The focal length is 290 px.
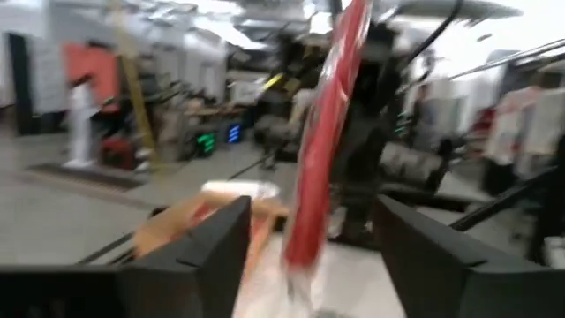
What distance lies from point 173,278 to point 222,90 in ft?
20.052

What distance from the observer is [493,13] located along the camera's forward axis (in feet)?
13.705

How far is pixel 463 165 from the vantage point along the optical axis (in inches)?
210.18

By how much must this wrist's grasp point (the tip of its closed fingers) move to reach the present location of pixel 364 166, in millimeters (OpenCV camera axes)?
(65, -15, 161)

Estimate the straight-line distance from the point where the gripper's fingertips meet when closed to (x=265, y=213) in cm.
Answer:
54.4

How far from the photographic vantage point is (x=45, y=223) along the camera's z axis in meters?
2.247

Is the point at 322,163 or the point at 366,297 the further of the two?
the point at 366,297

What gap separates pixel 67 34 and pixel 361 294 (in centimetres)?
649.5

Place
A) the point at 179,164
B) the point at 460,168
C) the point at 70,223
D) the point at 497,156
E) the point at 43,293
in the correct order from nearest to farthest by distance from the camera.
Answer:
the point at 43,293, the point at 70,223, the point at 497,156, the point at 179,164, the point at 460,168

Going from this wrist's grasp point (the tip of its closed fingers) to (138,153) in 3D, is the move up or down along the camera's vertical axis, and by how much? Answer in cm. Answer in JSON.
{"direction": "up", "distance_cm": 13.5}

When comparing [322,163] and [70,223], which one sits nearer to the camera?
[322,163]

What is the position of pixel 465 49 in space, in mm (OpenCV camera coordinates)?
(3105, -1920, 4856)

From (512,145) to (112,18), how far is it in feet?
22.056

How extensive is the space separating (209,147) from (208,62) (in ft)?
5.796

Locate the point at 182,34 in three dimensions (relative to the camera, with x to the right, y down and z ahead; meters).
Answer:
(-1.979, -2.464, 5.479)

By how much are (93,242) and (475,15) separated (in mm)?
5577

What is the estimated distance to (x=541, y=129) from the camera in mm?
3457

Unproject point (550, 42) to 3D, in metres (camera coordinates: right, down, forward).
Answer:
(3.922, -1.756, 4.185)

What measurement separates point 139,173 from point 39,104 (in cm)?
268.2

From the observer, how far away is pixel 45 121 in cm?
491.6

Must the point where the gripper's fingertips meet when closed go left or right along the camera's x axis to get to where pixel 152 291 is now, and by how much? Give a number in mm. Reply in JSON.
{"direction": "left", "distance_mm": 30}

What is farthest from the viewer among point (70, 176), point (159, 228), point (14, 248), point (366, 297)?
point (70, 176)

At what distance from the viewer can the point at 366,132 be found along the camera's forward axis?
0.870 feet

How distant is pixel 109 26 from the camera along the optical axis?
5.209m

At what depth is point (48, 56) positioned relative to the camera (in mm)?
4818

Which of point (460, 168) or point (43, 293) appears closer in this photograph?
point (43, 293)

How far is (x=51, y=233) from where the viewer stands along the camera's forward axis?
2.128m
